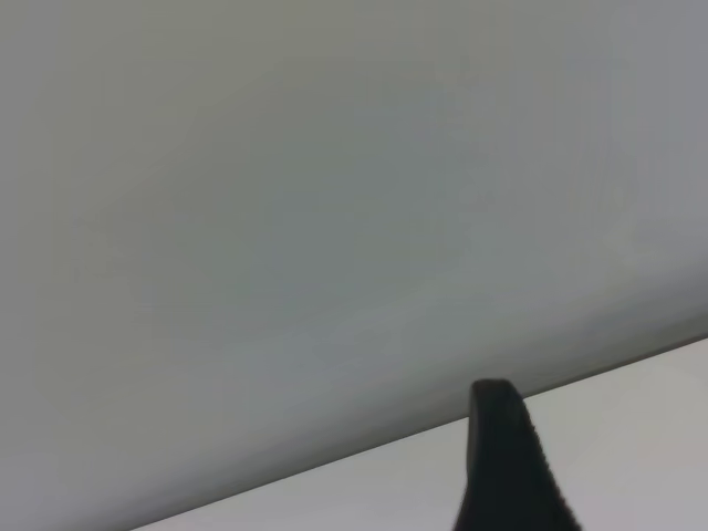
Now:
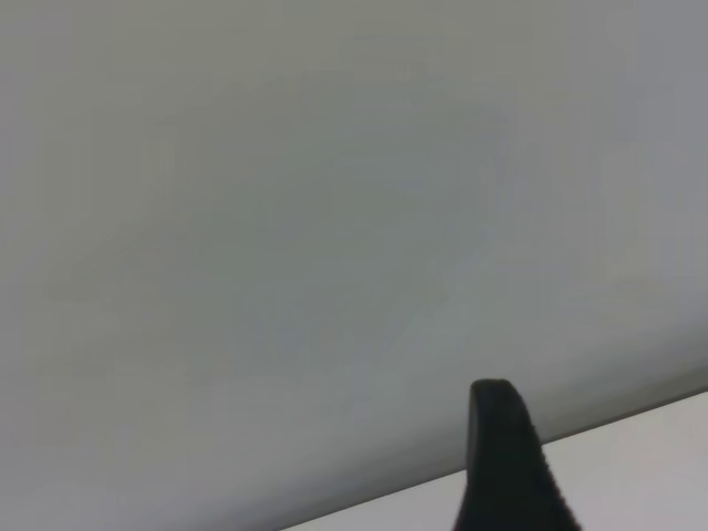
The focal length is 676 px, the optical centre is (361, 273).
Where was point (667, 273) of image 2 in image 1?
[689, 202]
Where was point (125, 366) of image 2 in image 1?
[109, 310]
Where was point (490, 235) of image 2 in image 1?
[497, 162]
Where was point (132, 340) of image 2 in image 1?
[114, 282]
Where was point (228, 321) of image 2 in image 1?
[216, 261]
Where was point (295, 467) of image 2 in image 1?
[296, 412]
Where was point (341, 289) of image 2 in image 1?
[336, 224]
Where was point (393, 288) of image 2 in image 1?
[392, 223]
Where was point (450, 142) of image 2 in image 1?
[452, 56]
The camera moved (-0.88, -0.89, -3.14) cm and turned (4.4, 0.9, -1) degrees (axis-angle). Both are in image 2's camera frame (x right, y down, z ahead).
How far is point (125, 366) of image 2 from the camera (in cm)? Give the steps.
In image 1: (109, 310)
Lens distortion: small
Corrected for the turn = (109, 310) rotated by (-4.4, -0.9, 1) degrees = (94, 358)
Disparity in x = 94 - 125 = -31 px
Pixels from centre = 94 - 361 = -267 px
Depth = (focal length · move right - pixels from centre · move ahead) / disparity = (676 · (-0.88) - (-267) · (-3.14)) / (-31) = (-594.88 - 838.38) / (-31) = -1433.26 / (-31) = 46.2 cm
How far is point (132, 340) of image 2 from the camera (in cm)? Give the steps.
In image 1: (114, 282)
Lens distortion: small
Corrected for the turn = (114, 282) rotated by (-4.4, -0.9, 1) degrees = (100, 330)
Disparity in x = 100 - 132 = -32 px
Pixels from centre = 100 - 361 = -261 px
Depth = (focal length · move right - pixels from centre · move ahead) / disparity = (676 · (-0.88) - (-261) · (-3.14)) / (-32) = (-594.88 - 819.54) / (-32) = -1414.42 / (-32) = 44.2 cm
